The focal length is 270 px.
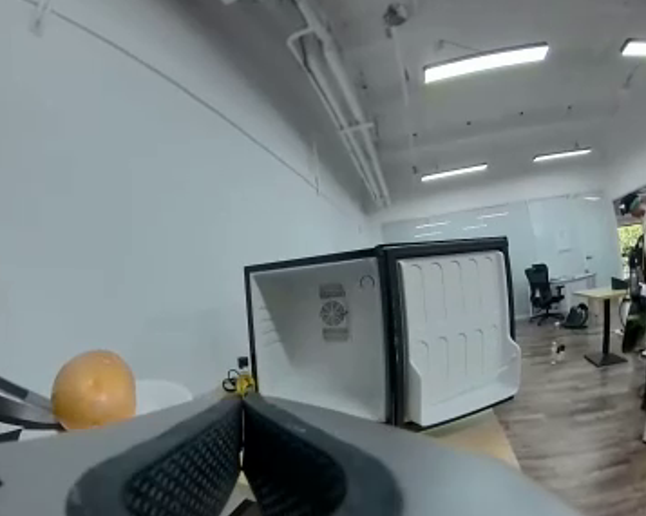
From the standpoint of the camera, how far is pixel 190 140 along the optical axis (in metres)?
1.004

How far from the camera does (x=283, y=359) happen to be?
0.877m

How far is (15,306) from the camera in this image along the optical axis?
0.351 metres

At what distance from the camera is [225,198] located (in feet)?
3.940

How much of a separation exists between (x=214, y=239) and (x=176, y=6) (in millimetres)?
1239

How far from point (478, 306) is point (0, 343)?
1110 mm

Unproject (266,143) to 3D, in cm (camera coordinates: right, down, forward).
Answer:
(-34.8, -76.2, 170.8)

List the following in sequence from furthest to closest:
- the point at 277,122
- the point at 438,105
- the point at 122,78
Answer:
the point at 438,105, the point at 277,122, the point at 122,78

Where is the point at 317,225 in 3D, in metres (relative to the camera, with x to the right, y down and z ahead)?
(-0.044, -0.293, 2.477)

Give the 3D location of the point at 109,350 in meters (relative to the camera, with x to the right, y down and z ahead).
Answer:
(-0.569, 0.264, 0.576)

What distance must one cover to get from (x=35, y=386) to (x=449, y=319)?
97.8 centimetres

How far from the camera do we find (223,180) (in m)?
1.200

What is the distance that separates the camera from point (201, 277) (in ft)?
3.230

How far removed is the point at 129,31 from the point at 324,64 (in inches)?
56.71

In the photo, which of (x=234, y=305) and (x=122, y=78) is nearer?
(x=122, y=78)

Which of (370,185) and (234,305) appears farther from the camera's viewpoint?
(370,185)

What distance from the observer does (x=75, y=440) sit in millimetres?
49

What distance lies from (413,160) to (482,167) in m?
1.117

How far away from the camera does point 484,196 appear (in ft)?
14.654

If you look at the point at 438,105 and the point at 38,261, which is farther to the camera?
the point at 438,105

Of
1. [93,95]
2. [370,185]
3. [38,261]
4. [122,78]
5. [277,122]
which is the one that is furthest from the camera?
[370,185]

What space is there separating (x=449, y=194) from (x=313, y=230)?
129.69 inches

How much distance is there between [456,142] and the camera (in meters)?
4.365
